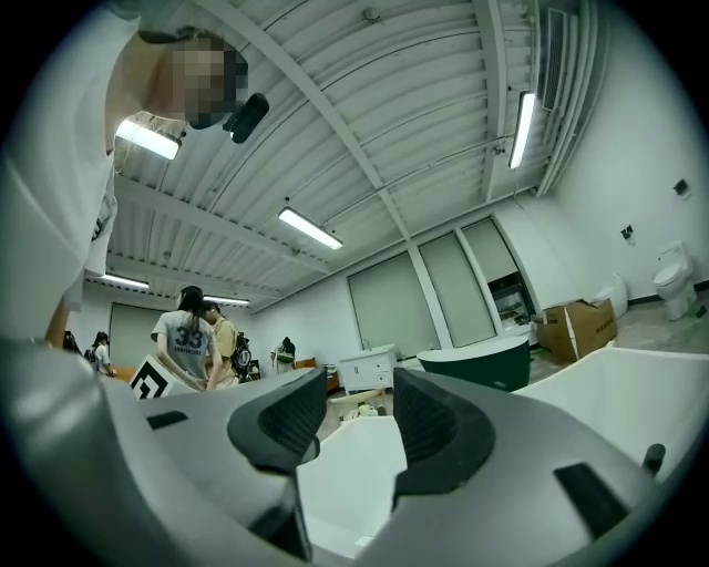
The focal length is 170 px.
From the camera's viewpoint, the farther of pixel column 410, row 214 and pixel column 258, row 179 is pixel column 410, row 214.
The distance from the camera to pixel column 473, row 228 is 2.9 m.
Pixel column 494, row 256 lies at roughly 2.7 m from the camera.
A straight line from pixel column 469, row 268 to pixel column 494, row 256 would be 0.6 m long.
